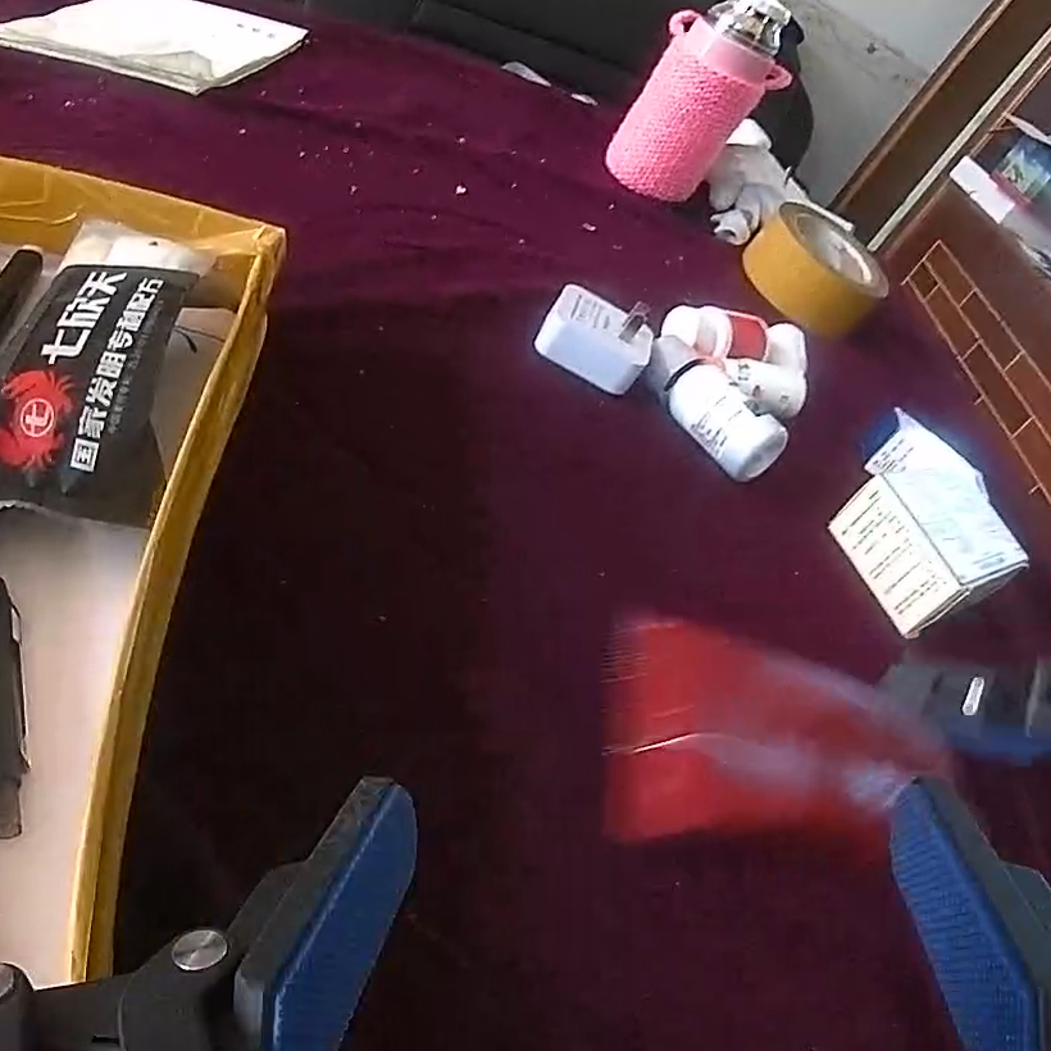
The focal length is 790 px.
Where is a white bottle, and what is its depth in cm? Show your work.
Location: (745, 440)
Endpoints: (652, 353), (771, 464)
Span in the image = √((771 - 652)² + (464 - 353)²) = 163 px
Physical span ≈ 7.7 cm
Distance from the camera = focal length × physical span / span in the image = 790 × 7.7 / 163 = 37.3 cm
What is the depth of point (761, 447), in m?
0.347
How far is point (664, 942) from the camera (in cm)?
20.6
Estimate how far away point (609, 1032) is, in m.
0.181
